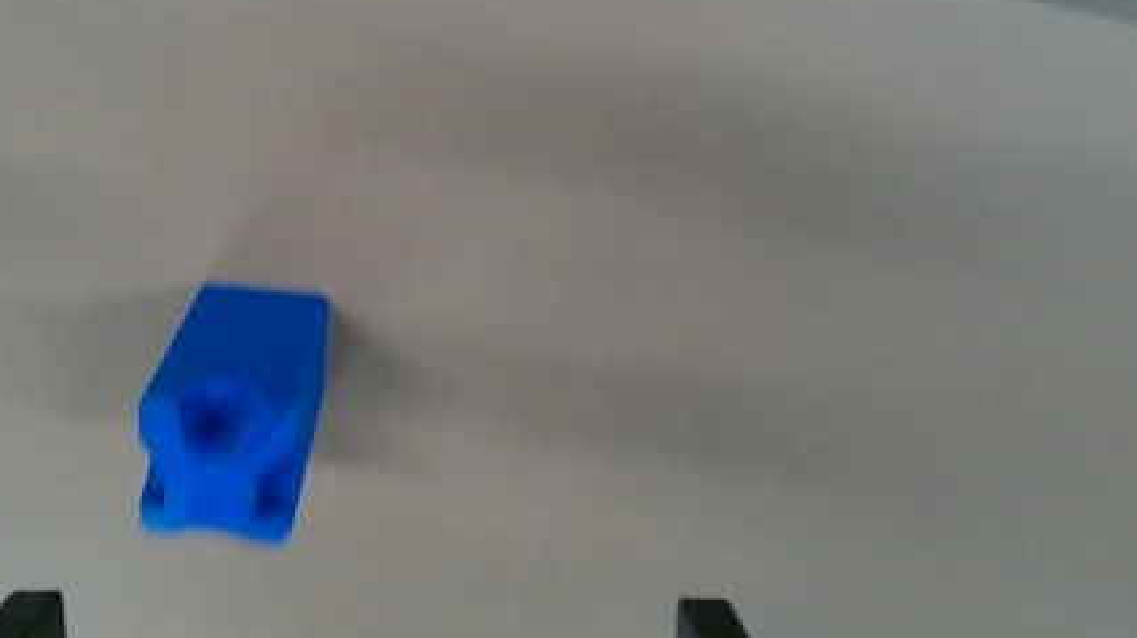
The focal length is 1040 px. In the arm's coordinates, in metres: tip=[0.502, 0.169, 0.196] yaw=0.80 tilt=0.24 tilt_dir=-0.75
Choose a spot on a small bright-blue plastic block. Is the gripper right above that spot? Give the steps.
Small bright-blue plastic block: at (231, 400)
Spot straight below the gripper: (423, 177)
Offset right in the picture ≈ -0.056 m
Offset up in the picture ≈ -0.047 m
Picture right, in the arm's axes = (cos(yaw), sin(yaw)) = (cos(0.80), sin(0.80)) = (0.697, 0.717)
Picture up, in the arm's axes = (-sin(yaw), cos(yaw)) = (-0.717, 0.697)
Move = offset right * picture right + offset up * picture up = -0.056 * (0.697, 0.717) + (-0.047) * (-0.717, 0.697) = (-0.005, -0.073) m
Target = tip + move = (0.502, 0.169) + (-0.005, -0.073) = (0.497, 0.096) m
Distance to move = sqrt((-0.005)^2 + (-0.073)^2) = 0.073 m
Lined up (within 0.02 m)? 0.073 >= 0.02, so no
